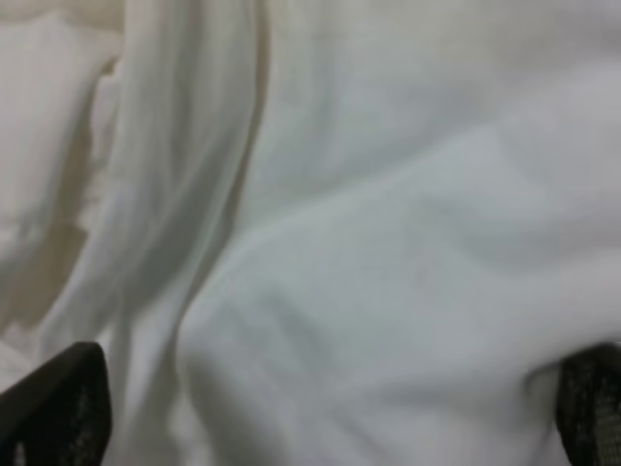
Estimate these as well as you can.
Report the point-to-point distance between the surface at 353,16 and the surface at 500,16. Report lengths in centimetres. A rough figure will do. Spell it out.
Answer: Four centimetres
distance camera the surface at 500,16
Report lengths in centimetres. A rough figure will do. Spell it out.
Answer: Fifteen centimetres
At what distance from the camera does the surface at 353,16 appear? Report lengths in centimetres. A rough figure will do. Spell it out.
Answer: Sixteen centimetres
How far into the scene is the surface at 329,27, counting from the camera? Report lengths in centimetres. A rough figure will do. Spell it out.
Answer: Sixteen centimetres
